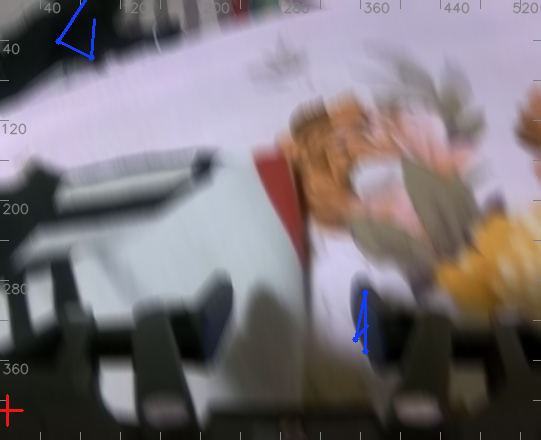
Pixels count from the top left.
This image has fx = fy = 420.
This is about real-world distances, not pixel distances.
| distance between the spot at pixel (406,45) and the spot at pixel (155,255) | 0.258 meters |
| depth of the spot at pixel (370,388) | 0.169 meters |
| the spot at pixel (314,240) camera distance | 0.226 meters |
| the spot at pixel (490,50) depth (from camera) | 0.294 meters |
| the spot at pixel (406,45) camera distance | 0.322 meters |
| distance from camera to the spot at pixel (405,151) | 0.250 meters |
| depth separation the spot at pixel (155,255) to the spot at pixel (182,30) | 0.937 meters |
